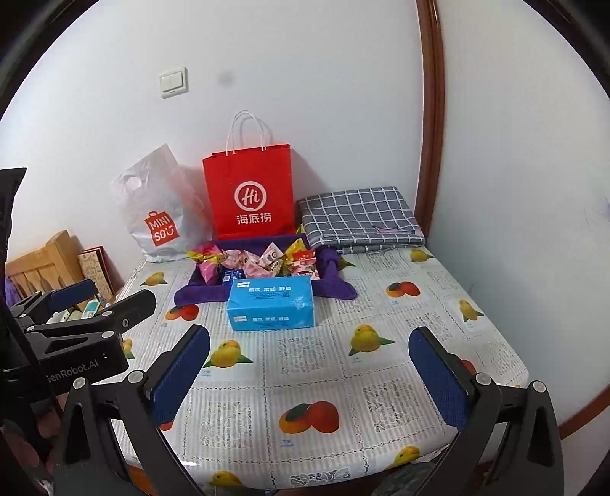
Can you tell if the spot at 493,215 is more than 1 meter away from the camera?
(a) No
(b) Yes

a

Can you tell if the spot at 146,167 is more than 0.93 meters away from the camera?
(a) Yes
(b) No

b

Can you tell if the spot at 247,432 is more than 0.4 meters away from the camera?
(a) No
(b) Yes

a

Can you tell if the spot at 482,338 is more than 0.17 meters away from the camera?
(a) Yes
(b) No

a

